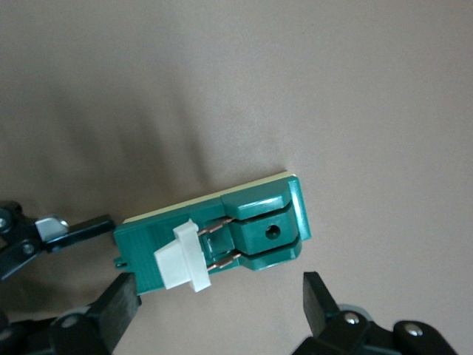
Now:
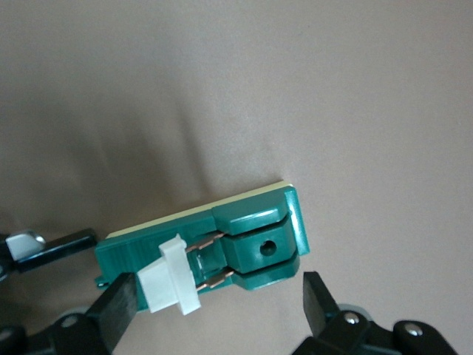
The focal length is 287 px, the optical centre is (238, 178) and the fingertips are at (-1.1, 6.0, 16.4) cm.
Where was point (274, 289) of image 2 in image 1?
[277, 272]
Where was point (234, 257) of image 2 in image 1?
[242, 240]
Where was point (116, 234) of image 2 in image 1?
[133, 219]
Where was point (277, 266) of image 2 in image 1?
[280, 249]
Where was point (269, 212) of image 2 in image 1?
[274, 199]
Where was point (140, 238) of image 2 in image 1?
[155, 223]
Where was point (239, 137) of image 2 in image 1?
[245, 130]
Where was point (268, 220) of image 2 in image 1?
[273, 207]
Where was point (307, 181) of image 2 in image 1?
[309, 172]
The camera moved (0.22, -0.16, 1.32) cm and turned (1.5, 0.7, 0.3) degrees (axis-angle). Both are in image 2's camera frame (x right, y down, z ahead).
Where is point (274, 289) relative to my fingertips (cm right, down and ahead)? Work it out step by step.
In image 1: (277, 272)
Lens distortion: small
With the camera's turn undone = (277, 272) rotated by (-1.5, -0.7, -0.3) degrees = (274, 280)
Disparity in y = 280 - 289 = -9 px, too small to triangulate
Depth by eye ≈ 20.3 cm
Right of the camera = (x - centre x) * depth / focal length = (274 - 238) * 20.3 / 287 = 2.5 cm
Down from the camera = (y - centre y) * depth / focal length = (289 - 178) * 20.3 / 287 = 7.9 cm
From the fingertips = (right, down, depth) - fingertips = (2.5, 7.9, 20.3) - (-1.1, 6.0, 16.4) = (3.6, 1.9, 3.9) cm
Would the fingertips close on that exact spot? no
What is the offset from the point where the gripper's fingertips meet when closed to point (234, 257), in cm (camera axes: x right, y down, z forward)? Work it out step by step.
In image 1: (242, 240)
Lens distortion: small
With the camera's turn undone = (242, 240) rotated by (-1.5, -0.7, -0.3) degrees = (239, 248)
Disparity in y = 248 - 257 = -9 px, too small to triangulate
Depth by eye ≈ 14.9 cm
Right of the camera = (x - centre x) * depth / focal length = (234 - 238) * 14.9 / 287 = -0.2 cm
Down from the camera = (y - centre y) * depth / focal length = (257 - 178) * 14.9 / 287 = 4.1 cm
From the fingertips = (right, down, depth) - fingertips = (-0.2, 4.1, 14.9) - (-1.1, 6.0, 16.4) = (0.9, -1.9, -1.5) cm
Would the fingertips close on that exact spot? no
